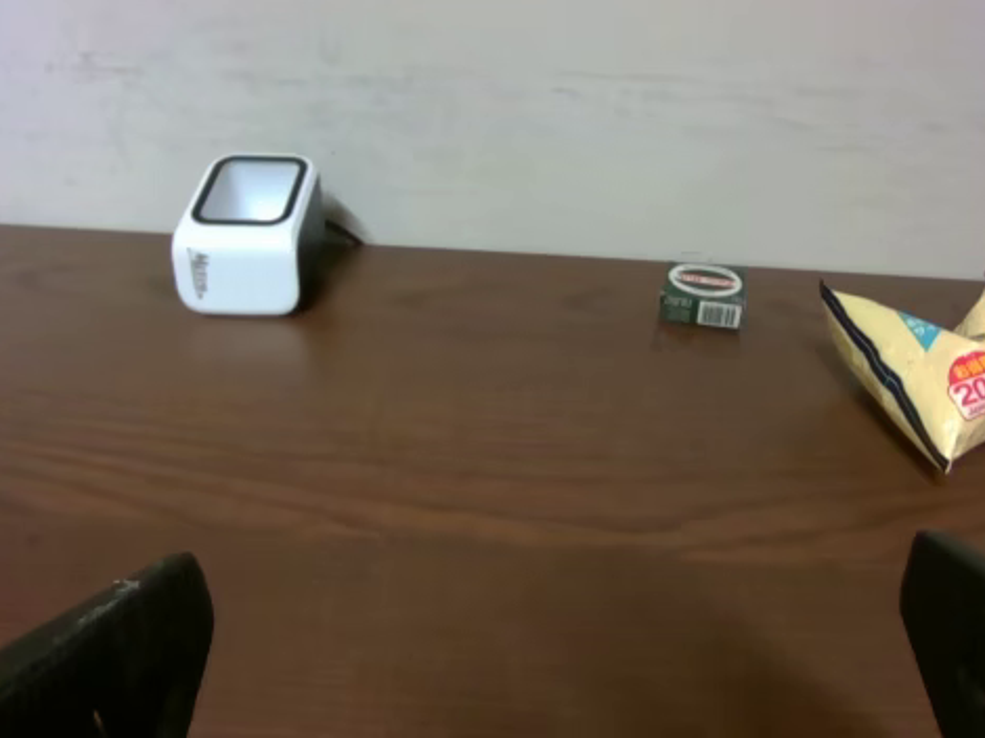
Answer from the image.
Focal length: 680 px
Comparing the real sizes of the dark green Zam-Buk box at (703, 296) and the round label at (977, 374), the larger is the dark green Zam-Buk box.
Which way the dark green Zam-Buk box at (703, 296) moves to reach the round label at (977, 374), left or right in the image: right.
